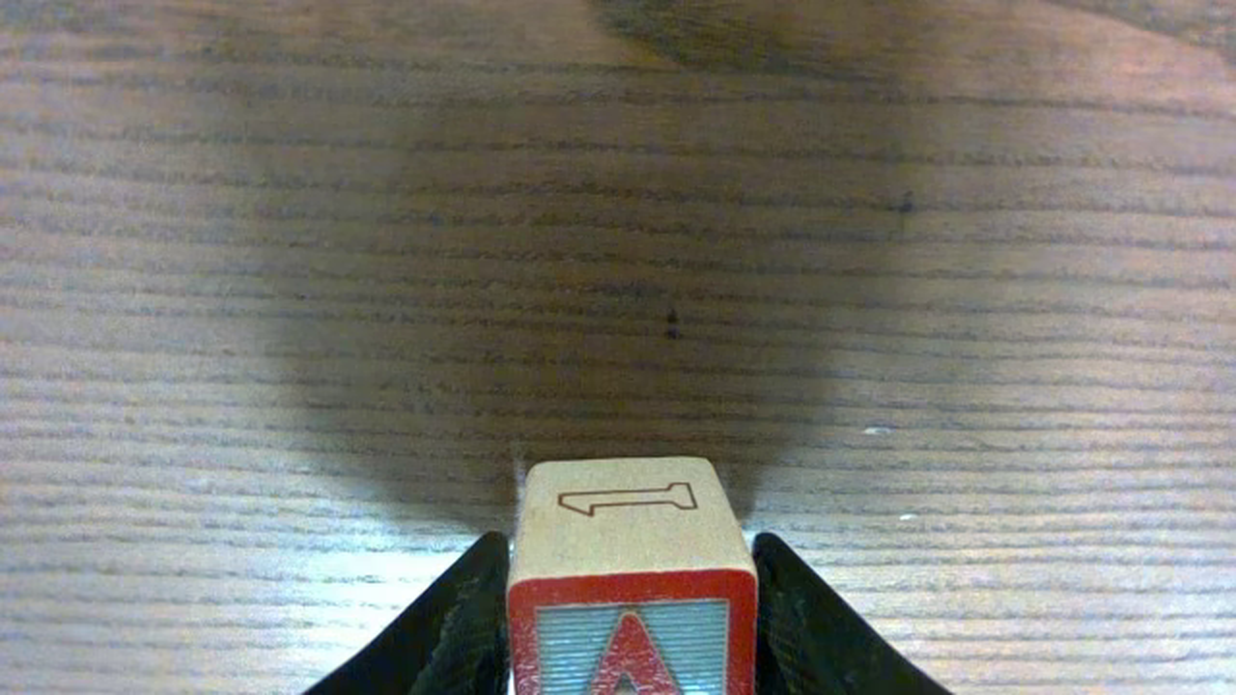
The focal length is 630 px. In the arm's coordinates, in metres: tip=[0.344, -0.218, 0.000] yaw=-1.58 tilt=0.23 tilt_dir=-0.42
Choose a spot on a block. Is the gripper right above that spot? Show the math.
Block: pixel (632, 570)
Spot straight below the gripper: (617, 570)
Offset right in the image ~ 0.000 m
Offset up in the image ~ 0.014 m
Image right, in the arm's axes = (cos(yaw), sin(yaw)) = (cos(-1.58), sin(-1.58)) = (-0.009, -1.000)
Image up, in the arm's axes = (-sin(yaw), cos(yaw)) = (1.000, -0.009)
Move = offset right * image right + offset up * image up = 0.000 * (-0.009, -1.000) + 0.014 * (1.000, -0.009) = (0.014, 0.000) m
New position = tip + move = (0.344, -0.218) + (0.014, 0.000) = (0.358, -0.218) m
Distance to move = sqrt(0.014**2 + 0.000**2) = 0.014 m
Lined up (within 0.02 m)? 0.014 < 0.02, so yes
